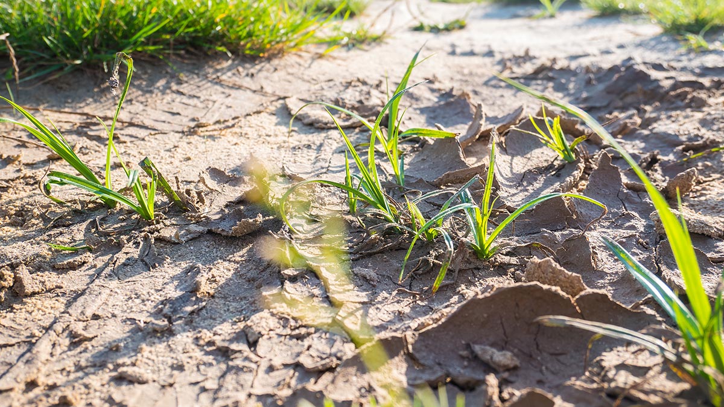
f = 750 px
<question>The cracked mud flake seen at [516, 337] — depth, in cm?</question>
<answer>The camera is 39 cm from the cracked mud flake seen at [516, 337].</answer>
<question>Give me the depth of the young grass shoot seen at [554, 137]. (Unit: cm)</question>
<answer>Its depth is about 55 cm.</answer>
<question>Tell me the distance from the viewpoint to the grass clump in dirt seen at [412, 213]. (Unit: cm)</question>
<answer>It's 46 cm away.</answer>
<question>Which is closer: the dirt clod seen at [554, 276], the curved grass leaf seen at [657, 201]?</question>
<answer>The curved grass leaf.</answer>
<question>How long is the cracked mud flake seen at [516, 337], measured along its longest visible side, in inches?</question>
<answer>I make the cracked mud flake seen at [516, 337] about 5 in.</answer>
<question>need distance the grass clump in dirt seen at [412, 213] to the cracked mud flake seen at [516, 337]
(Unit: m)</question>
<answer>Looks like 0.11 m.</answer>
